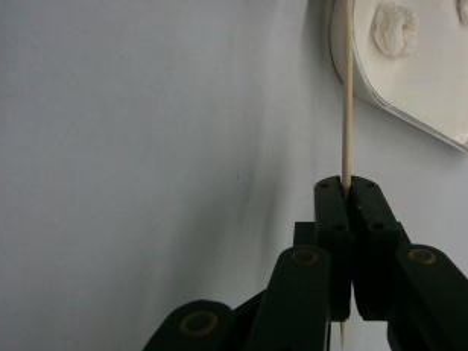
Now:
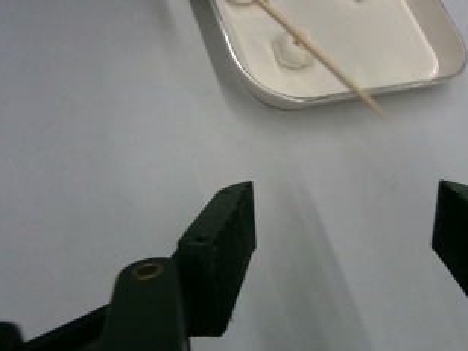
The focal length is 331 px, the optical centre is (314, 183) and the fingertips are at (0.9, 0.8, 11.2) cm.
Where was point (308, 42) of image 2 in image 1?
[411, 36]
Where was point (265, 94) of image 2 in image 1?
[356, 75]
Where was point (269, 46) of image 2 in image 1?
[374, 8]
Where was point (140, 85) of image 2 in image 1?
out of view
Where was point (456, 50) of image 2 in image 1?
out of view
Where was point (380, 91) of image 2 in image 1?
[436, 136]
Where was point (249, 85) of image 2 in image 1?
[348, 56]
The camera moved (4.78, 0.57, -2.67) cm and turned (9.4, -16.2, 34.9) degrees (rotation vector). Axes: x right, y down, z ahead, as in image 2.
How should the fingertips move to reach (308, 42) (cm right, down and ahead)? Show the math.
In image 1: (411, 36)
Lens distortion: small
Corrected for the turn = (411, 36) rotated by (-9.4, 16.2, -34.9) degrees = (414, 29)
Shift in x = 414 - 308 = 106 px
Pixels from centre = 414 - 314 = 100 px
Depth = (focal length * move right - pixels from centre * move ahead) / shift = (331 * 4.78 - 100 * (-2.67)) / 106 = (1582.18 - (-267)) / 106 = 1849.18 / 106 = 17.4 cm
Right of the camera = (x - centre x) * depth / focal length = (308 - 314) * 17.4 / 331 = -0.3 cm
Down from the camera = (y - centre y) * depth / focal length = (42 - 183) * 17.4 / 331 = -7.4 cm
From the fingertips = (right, down, depth) - fingertips = (-0.3, -7.4, 17.4) - (0.9, 0.8, 11.2) = (-1.2, -8.2, 6.2) cm
Would the fingertips close on that exact spot? no
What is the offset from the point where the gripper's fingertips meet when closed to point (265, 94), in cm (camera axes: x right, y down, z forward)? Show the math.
In image 1: (356, 75)
Lens distortion: small
Corrected for the turn = (356, 75) rotated by (-9.4, 16.2, -34.9) degrees = (391, 94)
Shift in x = 391 - 265 = 126 px
Pixels from centre = 391 - 314 = 77 px
Depth = (focal length * move right - pixels from centre * move ahead) / shift = (331 * 4.78 - 77 * (-2.67)) / 126 = (1582.18 - (-205.59)) / 126 = 1787.77 / 126 = 14.2 cm
Right of the camera = (x - centre x) * depth / focal length = (265 - 314) * 14.2 / 331 = -2.1 cm
Down from the camera = (y - centre y) * depth / focal length = (94 - 183) * 14.2 / 331 = -3.8 cm
From the fingertips = (right, down, depth) - fingertips = (-2.1, -3.8, 14.2) - (0.9, 0.8, 11.2) = (-3.0, -4.6, 3.0) cm
Would the fingertips close on that exact spot? no
